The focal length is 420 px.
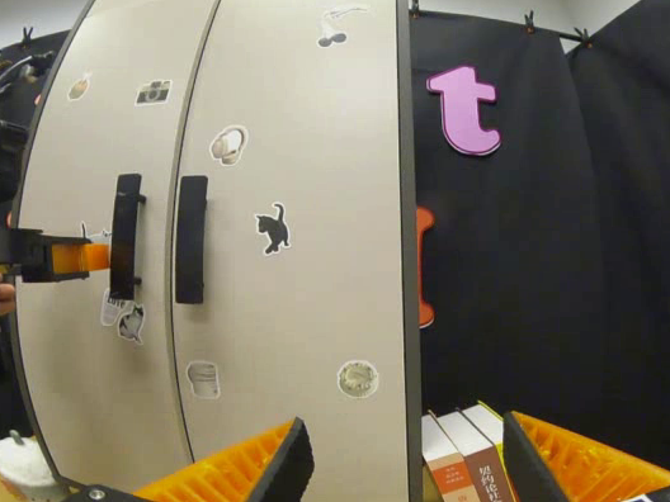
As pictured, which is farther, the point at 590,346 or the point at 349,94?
the point at 590,346

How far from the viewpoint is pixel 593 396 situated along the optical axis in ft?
2.647

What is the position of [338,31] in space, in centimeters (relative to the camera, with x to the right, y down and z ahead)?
(-0.6, -31.6, 44.7)

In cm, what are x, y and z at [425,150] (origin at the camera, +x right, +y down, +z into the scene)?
(21.7, -27.8, 93.7)

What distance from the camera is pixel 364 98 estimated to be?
0.438m

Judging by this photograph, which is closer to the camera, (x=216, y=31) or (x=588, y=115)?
(x=216, y=31)

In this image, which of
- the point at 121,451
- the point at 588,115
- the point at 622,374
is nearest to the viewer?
the point at 121,451

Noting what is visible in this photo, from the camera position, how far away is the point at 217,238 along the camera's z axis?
0.417 metres

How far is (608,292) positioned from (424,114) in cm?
69.5

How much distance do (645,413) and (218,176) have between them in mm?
996

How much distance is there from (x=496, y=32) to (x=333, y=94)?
2.909 feet

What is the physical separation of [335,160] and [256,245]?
5.24 inches

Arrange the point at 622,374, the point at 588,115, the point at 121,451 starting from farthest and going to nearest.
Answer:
the point at 588,115 → the point at 622,374 → the point at 121,451

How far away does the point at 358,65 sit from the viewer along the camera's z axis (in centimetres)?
44.2

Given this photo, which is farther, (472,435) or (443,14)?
(443,14)

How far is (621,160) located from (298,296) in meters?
0.892

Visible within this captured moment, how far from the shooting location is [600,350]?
32.31 inches

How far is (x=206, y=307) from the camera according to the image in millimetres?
412

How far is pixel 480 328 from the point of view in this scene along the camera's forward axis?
88.5 centimetres

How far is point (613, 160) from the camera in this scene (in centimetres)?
82.7

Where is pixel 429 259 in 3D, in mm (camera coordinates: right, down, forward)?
(219, 23, 924)

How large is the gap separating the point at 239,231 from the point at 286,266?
6.5 cm

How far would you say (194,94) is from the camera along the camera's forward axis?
434mm
